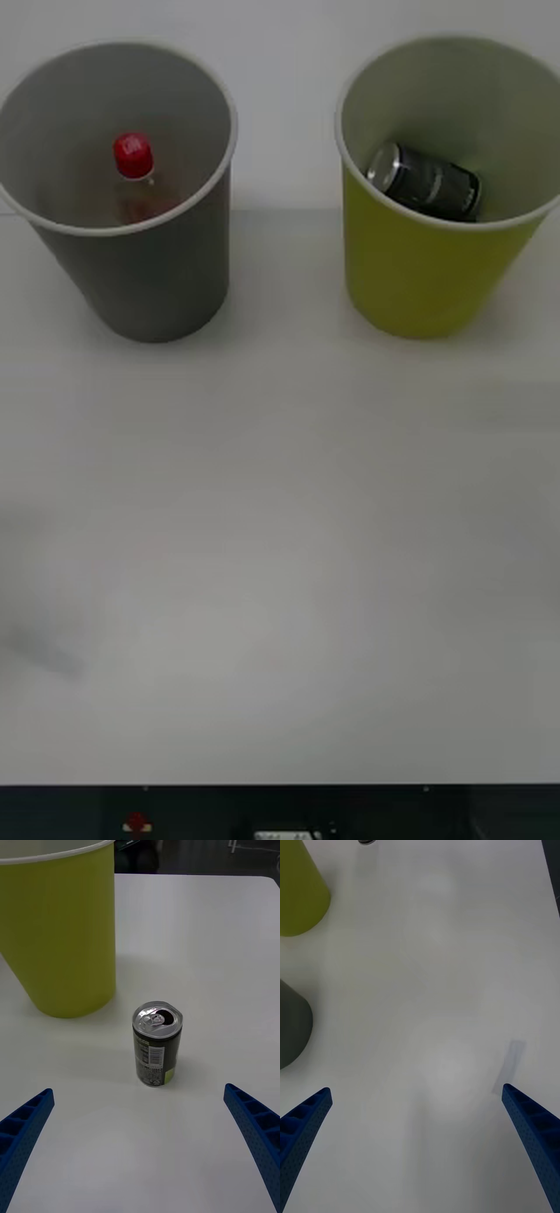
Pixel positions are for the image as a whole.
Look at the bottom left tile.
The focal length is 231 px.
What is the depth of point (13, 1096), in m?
0.286
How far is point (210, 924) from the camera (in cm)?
58.6
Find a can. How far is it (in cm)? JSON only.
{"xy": [156, 1045], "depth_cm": 22.8}
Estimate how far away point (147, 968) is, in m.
0.468
